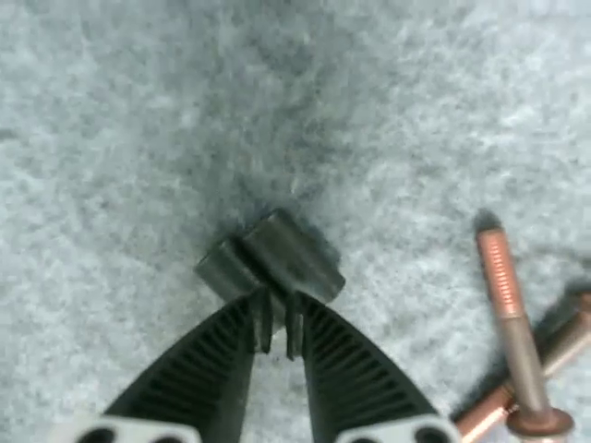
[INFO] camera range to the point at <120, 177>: 14.0 centimeters.
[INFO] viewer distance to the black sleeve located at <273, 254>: 13.3 centimeters.
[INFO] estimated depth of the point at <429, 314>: 14.7 centimeters.
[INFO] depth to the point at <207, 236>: 14.4 centimeters.
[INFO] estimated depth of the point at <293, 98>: 13.3 centimeters.
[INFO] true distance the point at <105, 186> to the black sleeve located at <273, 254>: 6.2 centimeters.
